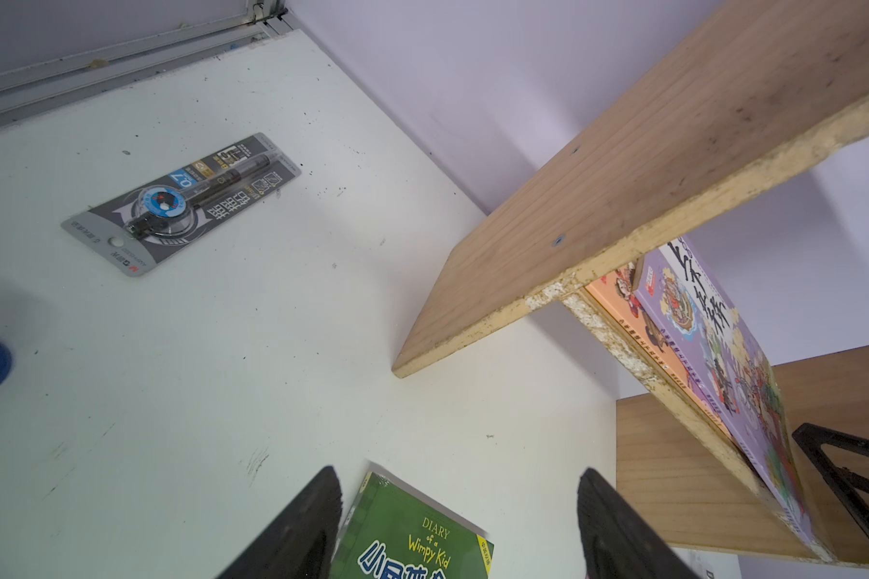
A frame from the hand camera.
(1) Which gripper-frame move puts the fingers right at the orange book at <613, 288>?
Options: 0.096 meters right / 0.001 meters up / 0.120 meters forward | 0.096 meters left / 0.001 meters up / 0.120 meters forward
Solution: 0.096 meters right / 0.001 meters up / 0.120 meters forward
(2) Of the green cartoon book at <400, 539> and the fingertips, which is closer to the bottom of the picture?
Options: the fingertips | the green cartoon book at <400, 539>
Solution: the green cartoon book at <400, 539>
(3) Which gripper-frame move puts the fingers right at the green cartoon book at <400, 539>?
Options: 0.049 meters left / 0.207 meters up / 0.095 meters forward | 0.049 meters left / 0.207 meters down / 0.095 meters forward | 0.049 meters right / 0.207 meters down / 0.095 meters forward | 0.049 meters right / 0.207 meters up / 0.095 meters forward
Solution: 0.049 meters left / 0.207 meters down / 0.095 meters forward
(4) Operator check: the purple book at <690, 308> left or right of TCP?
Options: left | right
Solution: right
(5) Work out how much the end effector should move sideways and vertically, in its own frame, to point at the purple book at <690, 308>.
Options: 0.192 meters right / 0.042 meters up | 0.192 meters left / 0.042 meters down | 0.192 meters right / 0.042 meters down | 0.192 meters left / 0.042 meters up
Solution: 0.192 meters right / 0.042 meters down
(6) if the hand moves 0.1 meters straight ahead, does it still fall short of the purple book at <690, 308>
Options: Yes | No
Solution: Yes
